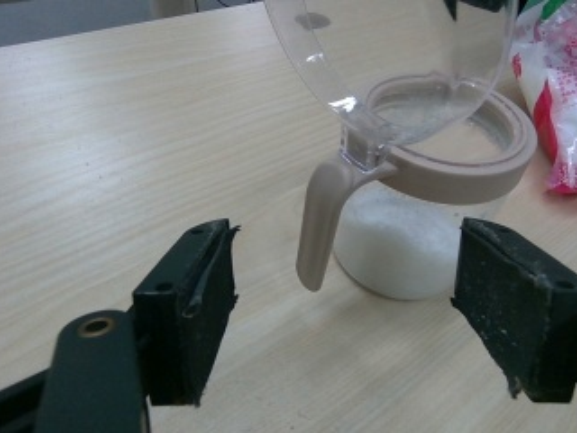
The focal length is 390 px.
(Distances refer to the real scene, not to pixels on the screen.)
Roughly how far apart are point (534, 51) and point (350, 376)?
1.045 ft

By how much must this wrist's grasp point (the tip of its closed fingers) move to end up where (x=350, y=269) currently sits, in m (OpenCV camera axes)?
(0.017, 0.021, 0.100)

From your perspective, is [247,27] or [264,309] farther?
[247,27]

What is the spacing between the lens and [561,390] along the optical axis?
6.9cm

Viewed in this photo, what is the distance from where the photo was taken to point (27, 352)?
18.9cm

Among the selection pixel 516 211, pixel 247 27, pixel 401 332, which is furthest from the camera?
pixel 247 27

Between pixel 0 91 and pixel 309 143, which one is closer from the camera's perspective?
pixel 309 143

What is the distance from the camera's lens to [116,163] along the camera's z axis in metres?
0.281

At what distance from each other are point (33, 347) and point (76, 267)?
1.78 inches

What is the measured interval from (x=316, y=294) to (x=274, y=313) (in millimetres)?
25

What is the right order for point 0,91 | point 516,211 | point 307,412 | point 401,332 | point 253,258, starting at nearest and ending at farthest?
point 307,412 < point 401,332 < point 253,258 < point 516,211 < point 0,91

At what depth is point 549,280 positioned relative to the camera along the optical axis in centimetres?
6.7

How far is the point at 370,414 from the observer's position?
170 mm

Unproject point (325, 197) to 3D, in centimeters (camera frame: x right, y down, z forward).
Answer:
(1.4, -0.7, 14.7)

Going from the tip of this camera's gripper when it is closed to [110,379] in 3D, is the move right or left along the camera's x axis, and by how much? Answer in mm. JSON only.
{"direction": "left", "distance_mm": 42}

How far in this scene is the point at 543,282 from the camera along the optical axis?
0.220ft

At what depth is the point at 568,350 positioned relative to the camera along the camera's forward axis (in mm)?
67

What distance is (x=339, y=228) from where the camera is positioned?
0.207 m

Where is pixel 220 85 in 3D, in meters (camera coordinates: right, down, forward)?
(-0.060, -0.118, 0.358)

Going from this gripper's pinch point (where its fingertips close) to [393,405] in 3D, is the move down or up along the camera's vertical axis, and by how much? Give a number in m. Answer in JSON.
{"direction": "down", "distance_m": 0.077}

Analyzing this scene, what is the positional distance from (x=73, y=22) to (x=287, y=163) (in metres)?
1.822

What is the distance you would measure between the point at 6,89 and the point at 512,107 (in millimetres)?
382

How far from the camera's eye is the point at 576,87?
28.3cm

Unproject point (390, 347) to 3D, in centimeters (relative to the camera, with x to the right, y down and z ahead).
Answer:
(5.1, 6.5, 19.1)

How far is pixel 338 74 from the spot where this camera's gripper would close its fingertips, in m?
0.062

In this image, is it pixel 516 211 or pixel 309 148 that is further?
pixel 309 148
